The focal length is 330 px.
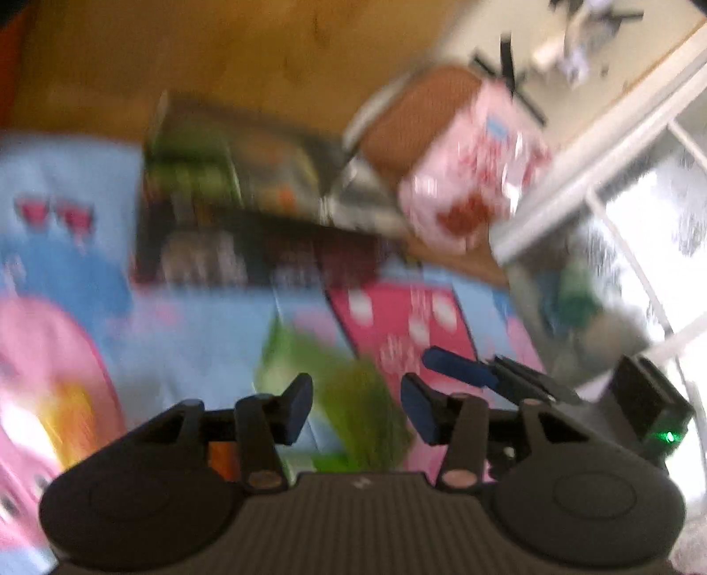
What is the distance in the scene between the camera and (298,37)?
0.236 meters

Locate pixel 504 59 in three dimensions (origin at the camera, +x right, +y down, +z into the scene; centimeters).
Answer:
(18.8, -32.2, 31.6)

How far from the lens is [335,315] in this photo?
0.271 metres

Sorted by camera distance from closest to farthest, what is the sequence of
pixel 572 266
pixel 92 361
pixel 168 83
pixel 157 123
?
1. pixel 92 361
2. pixel 157 123
3. pixel 168 83
4. pixel 572 266

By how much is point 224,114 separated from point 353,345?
0.212 meters

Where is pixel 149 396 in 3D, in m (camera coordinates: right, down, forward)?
(-0.117, 0.051, 0.149)

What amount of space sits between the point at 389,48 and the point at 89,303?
352mm

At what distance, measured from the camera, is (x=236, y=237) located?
0.175 meters

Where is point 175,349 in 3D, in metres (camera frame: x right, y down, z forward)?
(-0.112, 0.027, 0.173)

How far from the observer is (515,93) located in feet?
1.227

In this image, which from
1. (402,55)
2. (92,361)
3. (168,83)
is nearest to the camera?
(92,361)

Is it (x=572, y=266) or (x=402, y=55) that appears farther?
(x=572, y=266)

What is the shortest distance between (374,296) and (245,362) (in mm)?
152

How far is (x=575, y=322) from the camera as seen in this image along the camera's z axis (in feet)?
1.855

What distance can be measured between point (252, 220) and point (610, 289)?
2.087 ft

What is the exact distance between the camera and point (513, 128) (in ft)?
1.069

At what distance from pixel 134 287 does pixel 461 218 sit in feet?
1.270

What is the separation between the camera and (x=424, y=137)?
393 mm

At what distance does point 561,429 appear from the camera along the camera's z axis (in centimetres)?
7.4

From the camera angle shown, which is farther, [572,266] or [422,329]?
[572,266]

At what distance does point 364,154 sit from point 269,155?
0.612 feet

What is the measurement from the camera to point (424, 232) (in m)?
0.438
